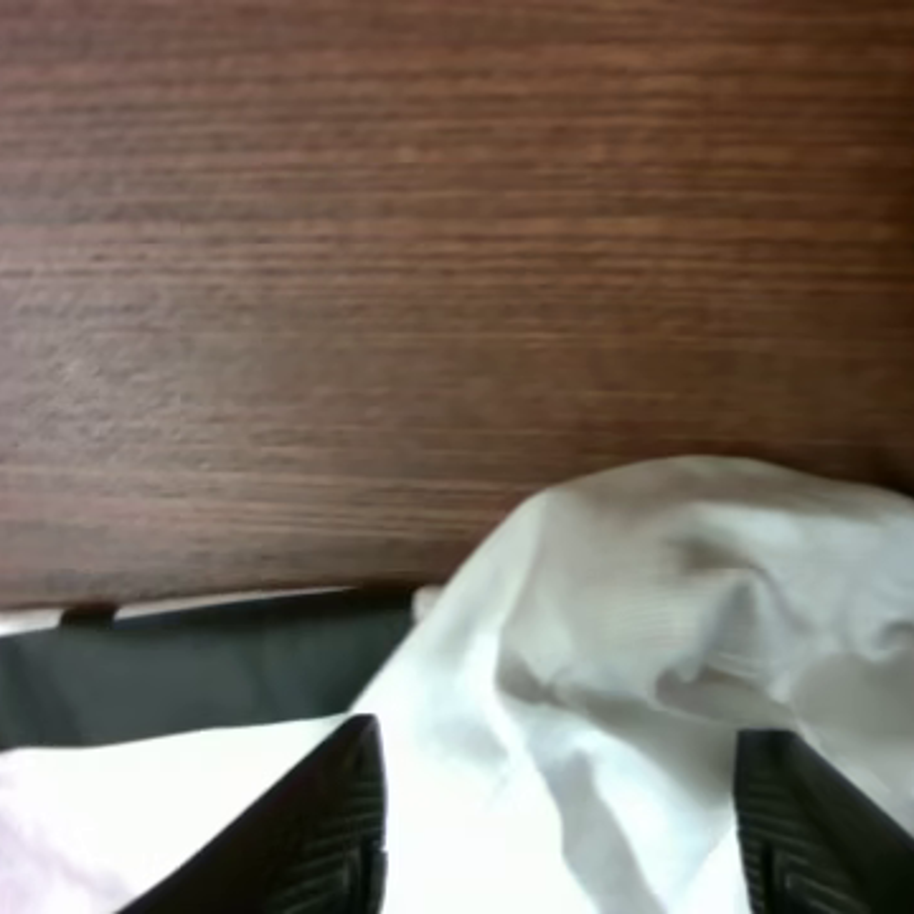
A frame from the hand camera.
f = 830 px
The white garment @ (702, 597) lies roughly 0.032 metres from the fingertips.
